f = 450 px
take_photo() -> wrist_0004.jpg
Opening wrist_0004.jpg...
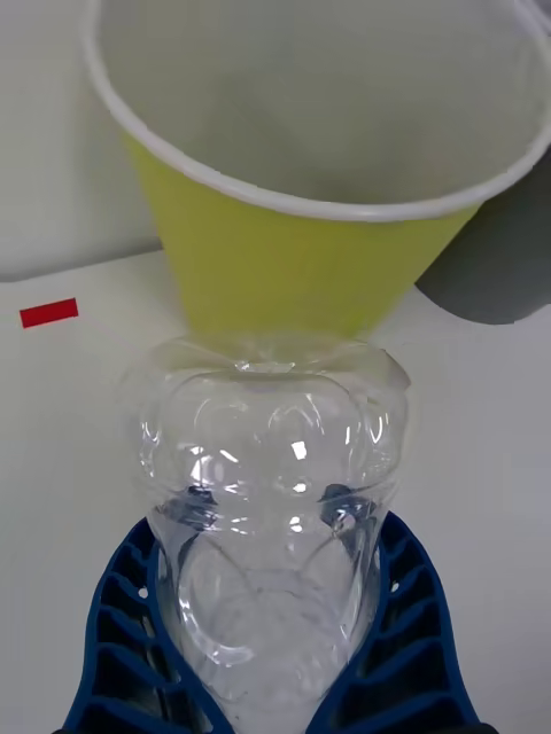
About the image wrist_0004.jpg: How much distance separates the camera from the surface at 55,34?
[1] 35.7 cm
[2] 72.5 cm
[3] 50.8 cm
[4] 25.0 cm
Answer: [4] 25.0 cm
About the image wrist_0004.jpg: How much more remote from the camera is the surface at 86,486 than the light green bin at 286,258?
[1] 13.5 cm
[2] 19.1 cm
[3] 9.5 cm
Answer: [1] 13.5 cm
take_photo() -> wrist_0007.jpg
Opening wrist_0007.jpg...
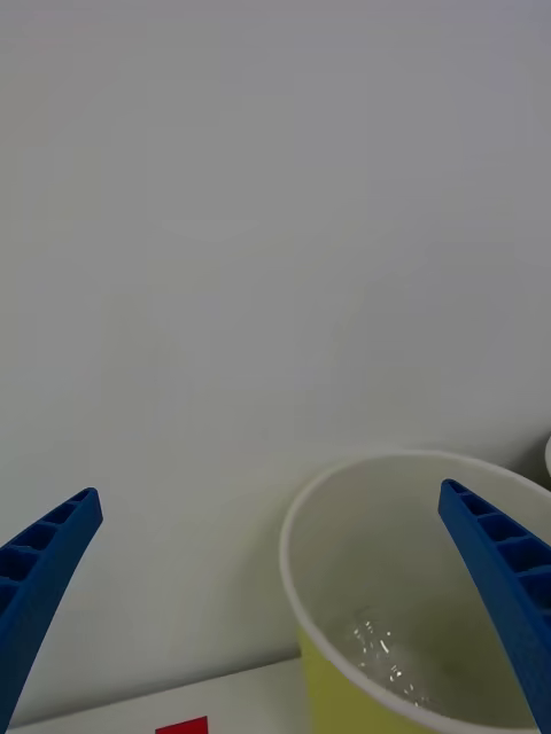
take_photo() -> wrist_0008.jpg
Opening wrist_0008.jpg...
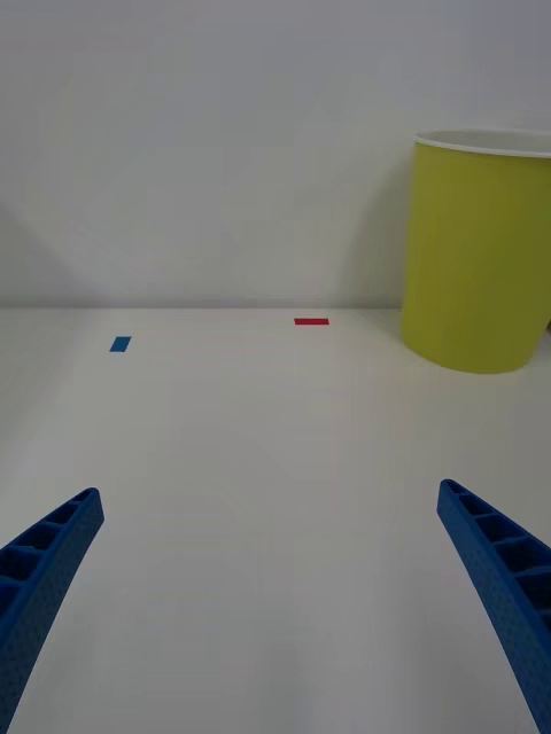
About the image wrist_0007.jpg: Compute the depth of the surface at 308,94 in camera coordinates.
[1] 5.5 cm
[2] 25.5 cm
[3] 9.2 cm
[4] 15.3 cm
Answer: [2] 25.5 cm
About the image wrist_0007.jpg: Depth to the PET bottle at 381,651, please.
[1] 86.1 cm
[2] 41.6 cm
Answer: [2] 41.6 cm
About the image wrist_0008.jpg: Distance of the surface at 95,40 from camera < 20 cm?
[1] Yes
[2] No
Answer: [2] No
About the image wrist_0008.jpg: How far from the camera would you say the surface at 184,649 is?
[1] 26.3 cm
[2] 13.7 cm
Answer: [1] 26.3 cm
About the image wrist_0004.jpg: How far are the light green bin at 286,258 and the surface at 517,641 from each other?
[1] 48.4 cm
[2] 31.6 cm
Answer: [2] 31.6 cm
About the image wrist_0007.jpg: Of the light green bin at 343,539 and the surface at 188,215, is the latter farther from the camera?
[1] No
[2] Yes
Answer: [1] No
